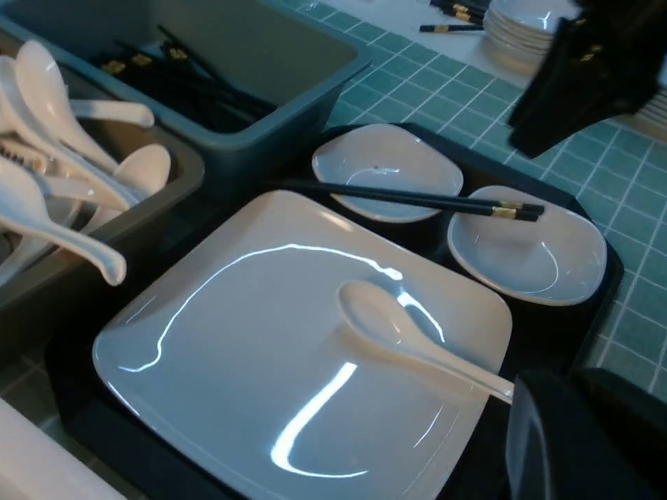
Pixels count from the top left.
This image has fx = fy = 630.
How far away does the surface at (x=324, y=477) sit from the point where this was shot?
38.0 cm
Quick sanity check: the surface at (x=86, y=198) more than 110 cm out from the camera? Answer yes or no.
no
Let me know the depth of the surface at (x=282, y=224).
51.9 cm
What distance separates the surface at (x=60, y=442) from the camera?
37.7 cm
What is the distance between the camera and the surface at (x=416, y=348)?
45.3 cm
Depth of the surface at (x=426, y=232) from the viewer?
54.9 cm
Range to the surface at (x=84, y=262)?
37.5 cm
